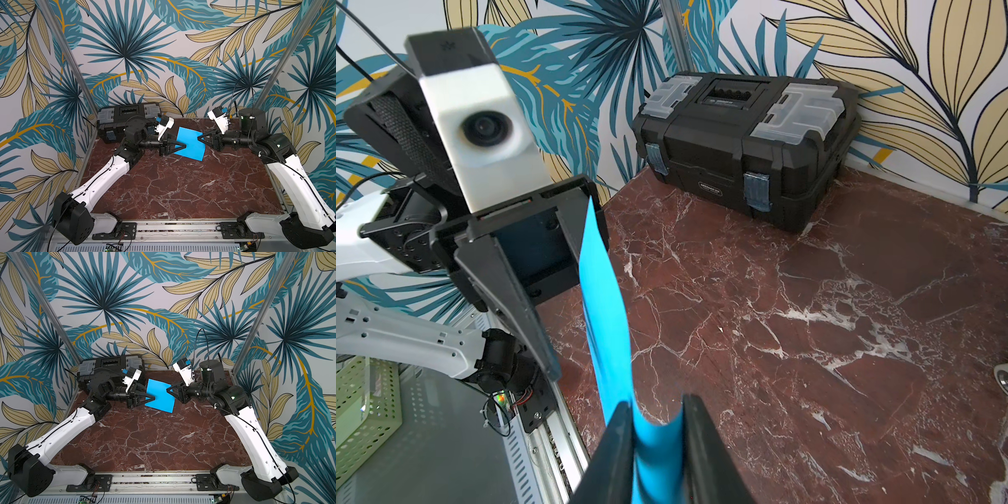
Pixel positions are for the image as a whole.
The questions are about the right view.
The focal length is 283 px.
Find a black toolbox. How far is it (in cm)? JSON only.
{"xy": [740, 144], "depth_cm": 46.9}
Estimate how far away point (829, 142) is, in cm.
44.7
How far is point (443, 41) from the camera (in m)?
0.12
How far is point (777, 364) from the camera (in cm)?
44.4
